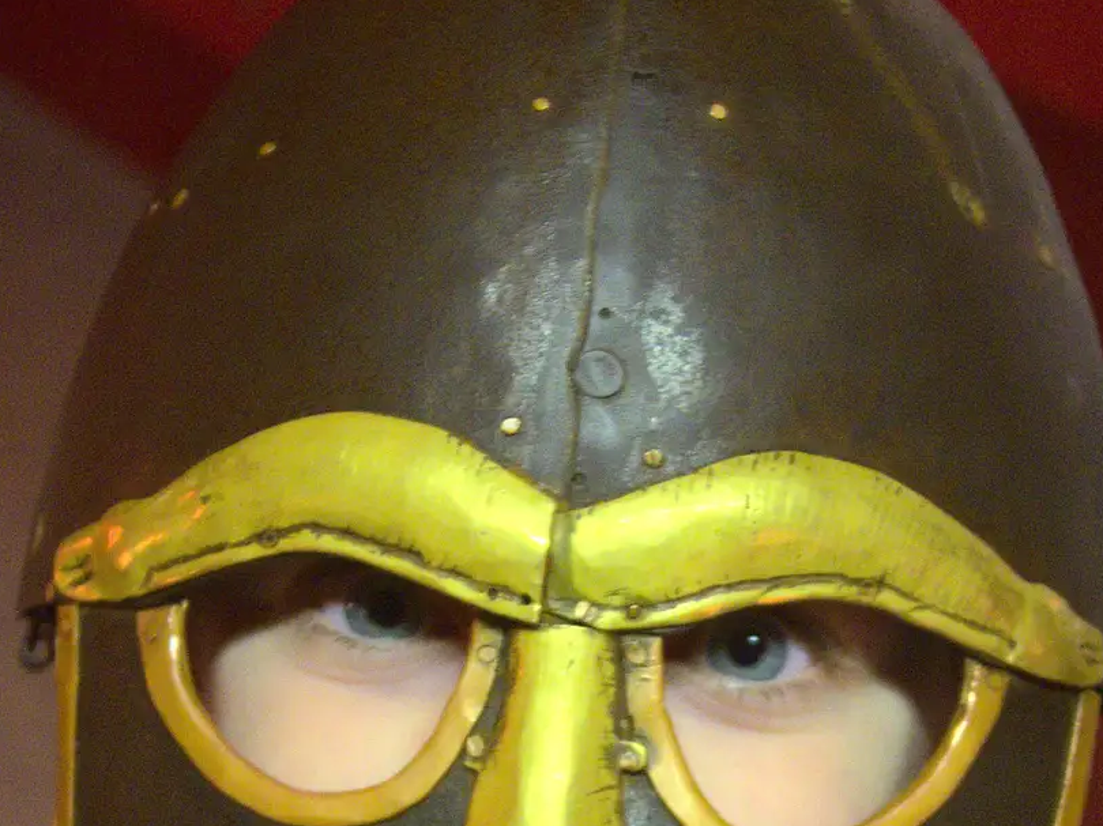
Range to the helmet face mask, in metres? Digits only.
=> 0.659
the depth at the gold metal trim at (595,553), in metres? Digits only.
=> 0.659
